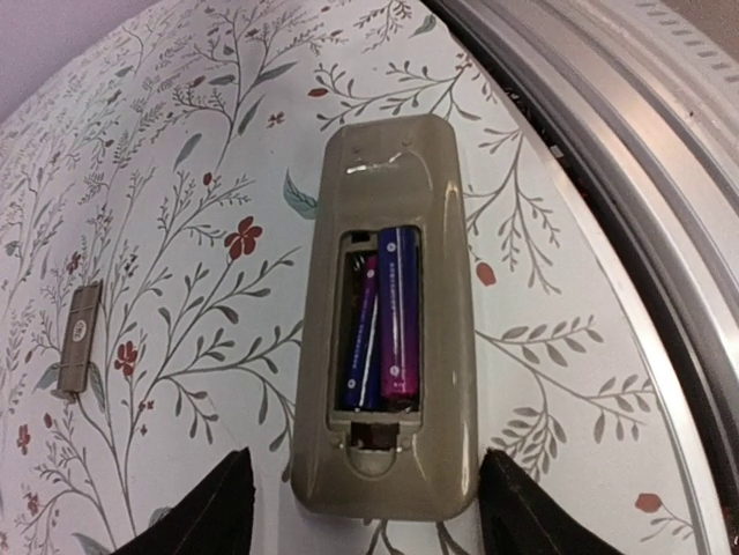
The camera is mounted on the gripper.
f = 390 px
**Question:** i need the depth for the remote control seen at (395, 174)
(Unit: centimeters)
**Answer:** 12.1 cm.

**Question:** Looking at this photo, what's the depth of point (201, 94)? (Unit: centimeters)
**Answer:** 22.1 cm.

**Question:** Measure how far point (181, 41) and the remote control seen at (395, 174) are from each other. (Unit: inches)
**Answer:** 11.6 in.

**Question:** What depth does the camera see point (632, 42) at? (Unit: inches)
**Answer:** 5.9 in.

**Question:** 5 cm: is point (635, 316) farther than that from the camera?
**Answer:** Yes.

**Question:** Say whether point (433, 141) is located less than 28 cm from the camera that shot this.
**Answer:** Yes.

